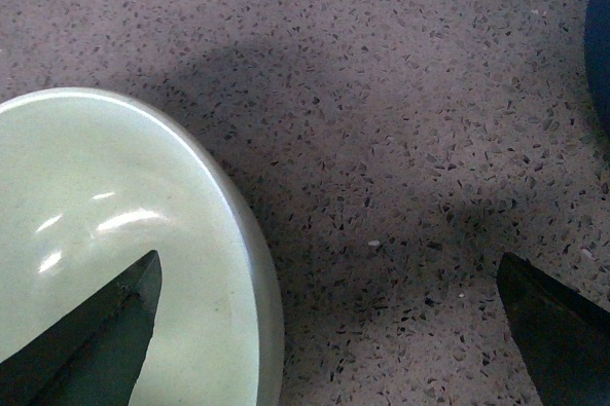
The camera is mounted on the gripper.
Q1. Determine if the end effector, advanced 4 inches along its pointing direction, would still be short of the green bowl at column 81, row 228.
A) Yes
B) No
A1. B)

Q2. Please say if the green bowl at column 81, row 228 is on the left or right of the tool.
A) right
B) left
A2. B)

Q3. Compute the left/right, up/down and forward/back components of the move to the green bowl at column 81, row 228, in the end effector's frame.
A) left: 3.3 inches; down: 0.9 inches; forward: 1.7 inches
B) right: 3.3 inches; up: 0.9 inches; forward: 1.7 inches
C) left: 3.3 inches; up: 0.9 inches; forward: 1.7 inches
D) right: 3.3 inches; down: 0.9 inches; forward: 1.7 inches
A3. A)

